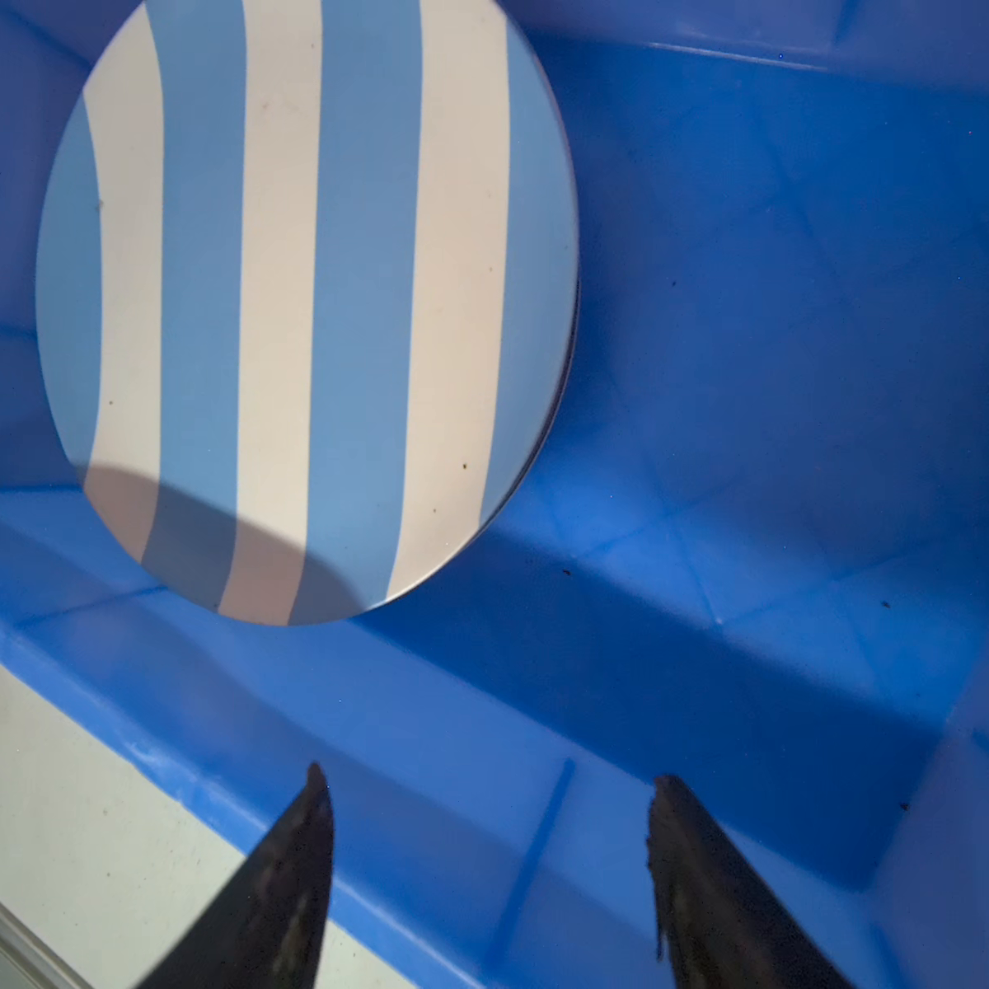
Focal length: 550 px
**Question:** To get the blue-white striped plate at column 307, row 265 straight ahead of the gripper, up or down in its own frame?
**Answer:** up

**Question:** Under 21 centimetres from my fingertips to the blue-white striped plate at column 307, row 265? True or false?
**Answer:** true

